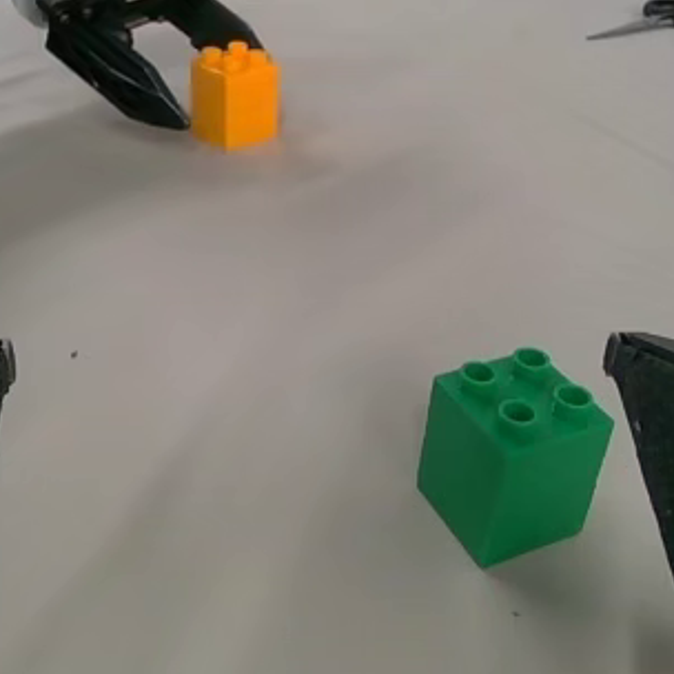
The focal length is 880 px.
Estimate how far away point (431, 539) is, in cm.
22.2
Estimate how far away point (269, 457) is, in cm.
24.5
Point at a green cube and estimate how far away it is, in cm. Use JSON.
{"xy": [515, 451], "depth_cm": 20.1}
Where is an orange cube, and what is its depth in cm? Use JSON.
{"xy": [233, 96], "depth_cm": 41.9}
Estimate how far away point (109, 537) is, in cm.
22.1
